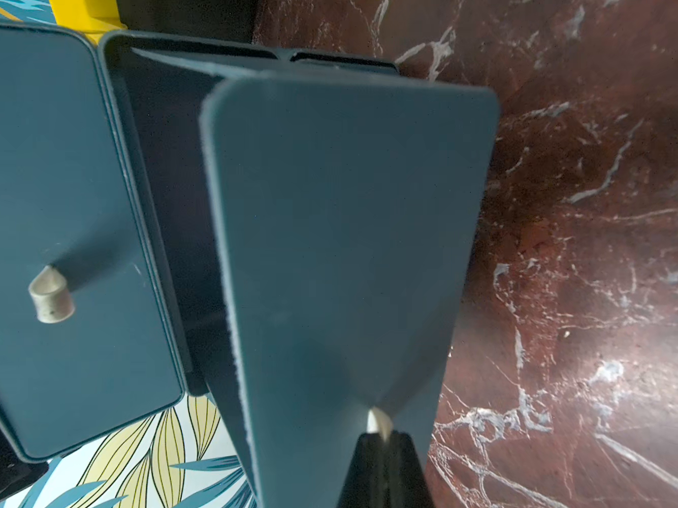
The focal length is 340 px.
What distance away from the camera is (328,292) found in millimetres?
77

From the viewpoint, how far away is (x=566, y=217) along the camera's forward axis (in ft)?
0.456

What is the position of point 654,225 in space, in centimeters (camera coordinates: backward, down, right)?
(-11.1, -1.0, 11.5)

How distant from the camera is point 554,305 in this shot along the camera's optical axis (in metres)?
0.152

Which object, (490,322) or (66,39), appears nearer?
(66,39)

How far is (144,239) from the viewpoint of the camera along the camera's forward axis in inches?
7.03

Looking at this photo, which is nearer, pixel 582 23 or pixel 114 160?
pixel 582 23

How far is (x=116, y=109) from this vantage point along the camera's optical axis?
0.500 ft

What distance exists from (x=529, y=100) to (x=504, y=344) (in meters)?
0.119

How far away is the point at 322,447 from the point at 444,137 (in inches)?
3.37

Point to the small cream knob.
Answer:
(380, 422)

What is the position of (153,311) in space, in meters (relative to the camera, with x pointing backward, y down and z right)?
(-0.195, 0.028, -0.096)

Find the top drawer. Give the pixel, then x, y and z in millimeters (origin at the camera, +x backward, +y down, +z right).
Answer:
(35, 208), at (-155, -17, -121)

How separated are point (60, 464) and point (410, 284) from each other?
72.9 centimetres

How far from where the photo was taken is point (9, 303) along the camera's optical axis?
6.48 inches

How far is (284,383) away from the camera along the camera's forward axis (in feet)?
0.266

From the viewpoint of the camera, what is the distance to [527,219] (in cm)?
15.5

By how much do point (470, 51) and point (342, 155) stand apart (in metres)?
0.143

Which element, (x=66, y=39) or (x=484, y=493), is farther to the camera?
(x=484, y=493)
